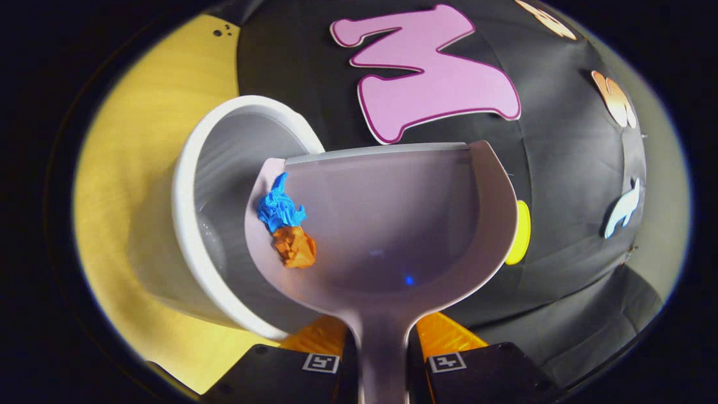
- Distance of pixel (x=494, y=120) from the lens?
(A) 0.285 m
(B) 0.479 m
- A
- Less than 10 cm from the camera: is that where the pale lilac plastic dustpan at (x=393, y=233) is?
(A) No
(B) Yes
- A
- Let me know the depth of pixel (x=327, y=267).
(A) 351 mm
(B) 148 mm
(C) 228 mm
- B
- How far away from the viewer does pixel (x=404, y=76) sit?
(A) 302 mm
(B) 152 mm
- A
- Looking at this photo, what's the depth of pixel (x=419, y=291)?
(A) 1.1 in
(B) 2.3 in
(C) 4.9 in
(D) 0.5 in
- C
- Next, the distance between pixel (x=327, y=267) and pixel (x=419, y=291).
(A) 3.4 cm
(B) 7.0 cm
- B
